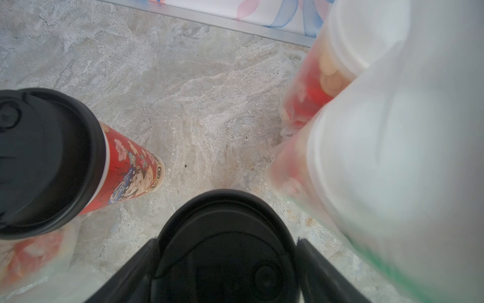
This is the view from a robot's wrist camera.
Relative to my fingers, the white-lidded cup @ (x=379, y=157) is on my right.
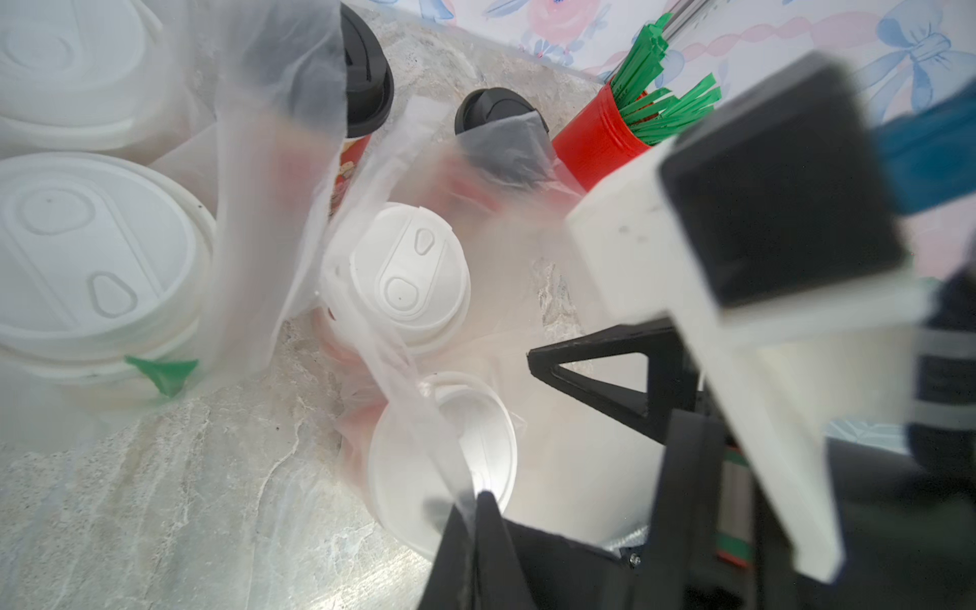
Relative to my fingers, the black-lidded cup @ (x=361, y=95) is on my left.
